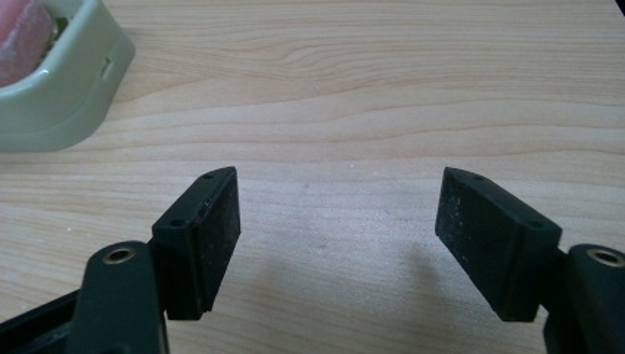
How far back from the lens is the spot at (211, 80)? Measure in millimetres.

About 171mm

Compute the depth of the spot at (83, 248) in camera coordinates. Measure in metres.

About 0.125m

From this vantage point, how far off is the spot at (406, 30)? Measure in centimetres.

About 18.1cm

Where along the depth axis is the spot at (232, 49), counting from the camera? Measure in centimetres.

About 18.3cm

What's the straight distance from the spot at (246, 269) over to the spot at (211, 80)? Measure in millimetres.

About 105mm

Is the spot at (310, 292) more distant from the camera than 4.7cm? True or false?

True

